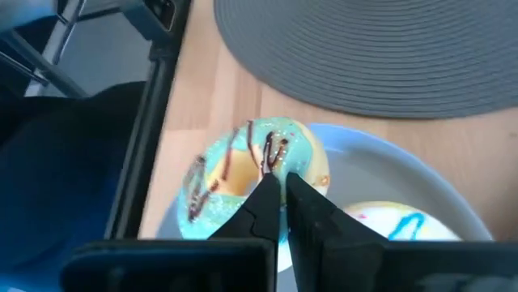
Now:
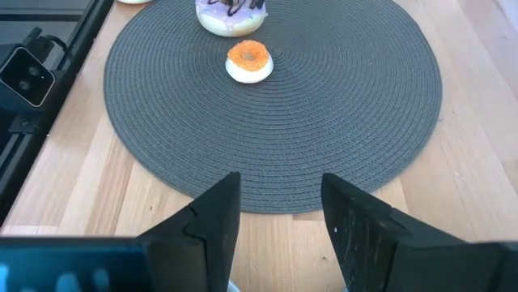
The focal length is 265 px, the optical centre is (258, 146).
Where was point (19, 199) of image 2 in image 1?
[169, 111]
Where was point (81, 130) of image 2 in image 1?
[206, 49]
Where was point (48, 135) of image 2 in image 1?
[179, 59]
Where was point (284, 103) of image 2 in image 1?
out of view
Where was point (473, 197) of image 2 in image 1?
out of view
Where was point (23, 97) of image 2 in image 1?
[159, 21]
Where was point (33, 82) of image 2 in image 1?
[162, 8]
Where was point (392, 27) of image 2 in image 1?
out of view
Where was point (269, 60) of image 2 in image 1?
out of view
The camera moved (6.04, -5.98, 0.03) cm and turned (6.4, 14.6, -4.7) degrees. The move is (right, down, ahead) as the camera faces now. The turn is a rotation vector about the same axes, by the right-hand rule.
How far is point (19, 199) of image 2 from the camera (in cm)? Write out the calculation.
Same point in image 1: (169, 111)
Lens distortion: small
Corrected for the turn = (169, 111) rotated by (-6.4, -14.6, 4.7) degrees = (89, 127)
Parallax in y = 127 - 199 = -72 px
Pixels from centre = 127 - 146 = -19 px
Depth = (focal length * move down - pixels from centre * move ahead) / parallax = (265 * (-5.98) - (-19) * 0.03) / (-72) = (-1584.7 - (-0.57)) / (-72) = -1584.13 / (-72) = 22.0 cm
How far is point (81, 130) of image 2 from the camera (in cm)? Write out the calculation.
Same point in image 1: (206, 49)
Lens distortion: small
Corrected for the turn = (206, 49) rotated by (-6.4, -14.6, 4.7) degrees = (142, 68)
Parallax in y = 68 - 130 = -62 px
Pixels from centre = 68 - 146 = -78 px
Depth = (focal length * move down - pixels from centre * move ahead) / parallax = (265 * (-5.98) - (-78) * 0.03) / (-62) = (-1584.7 - (-2.34)) / (-62) = -1582.36 / (-62) = 25.5 cm
